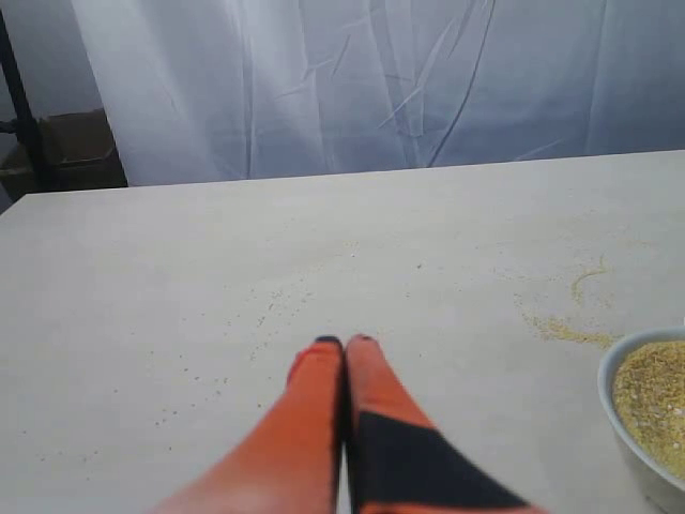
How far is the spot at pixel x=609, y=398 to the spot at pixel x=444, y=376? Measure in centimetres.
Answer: 11.6 centimetres
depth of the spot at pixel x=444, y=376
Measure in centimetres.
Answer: 36.8 centimetres
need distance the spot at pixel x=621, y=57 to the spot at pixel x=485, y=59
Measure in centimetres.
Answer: 18.5 centimetres
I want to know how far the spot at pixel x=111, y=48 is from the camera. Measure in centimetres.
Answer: 72.8 centimetres
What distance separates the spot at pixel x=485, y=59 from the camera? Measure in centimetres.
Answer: 74.3 centimetres
